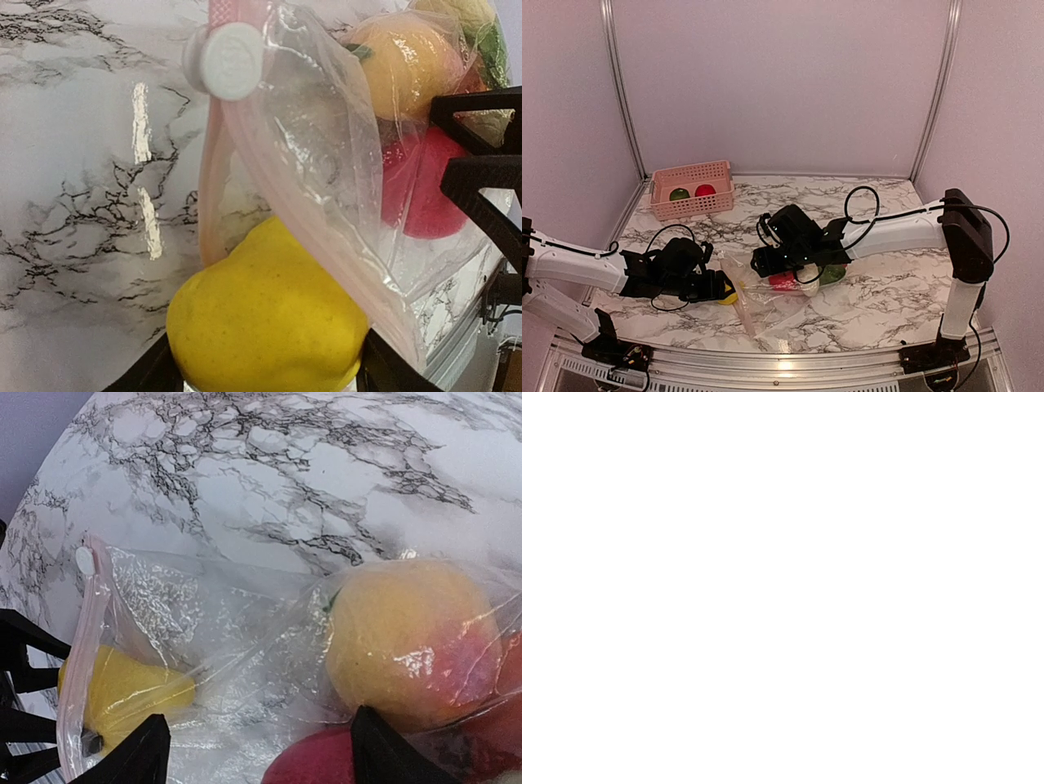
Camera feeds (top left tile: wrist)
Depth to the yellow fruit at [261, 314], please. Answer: 7.7 centimetres
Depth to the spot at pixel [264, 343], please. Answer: 7.3 centimetres
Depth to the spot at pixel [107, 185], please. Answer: 10.4 centimetres
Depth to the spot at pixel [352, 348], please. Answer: 7.6 centimetres
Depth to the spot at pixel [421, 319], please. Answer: 22.6 centimetres
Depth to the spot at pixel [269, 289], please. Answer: 8.1 centimetres
